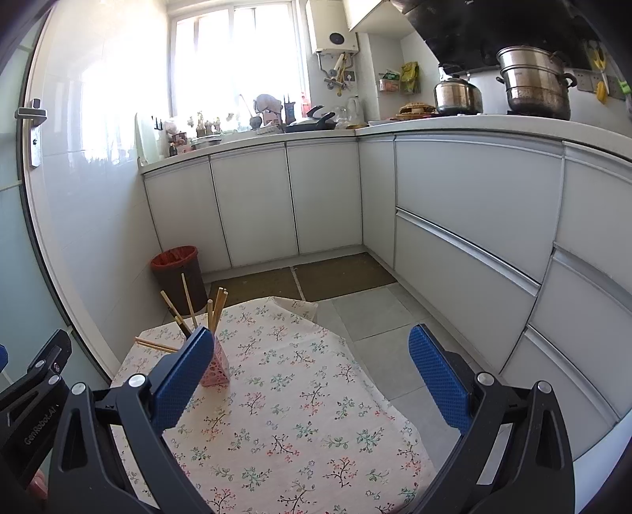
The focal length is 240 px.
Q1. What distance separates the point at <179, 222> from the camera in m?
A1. 1.183

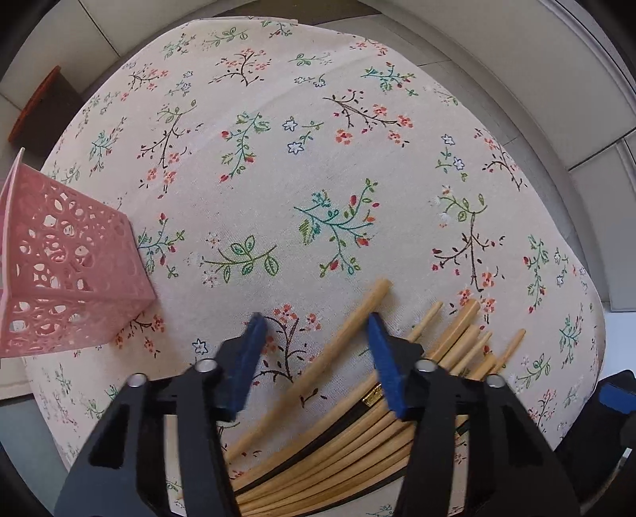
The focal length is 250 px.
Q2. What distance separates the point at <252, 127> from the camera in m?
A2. 0.136

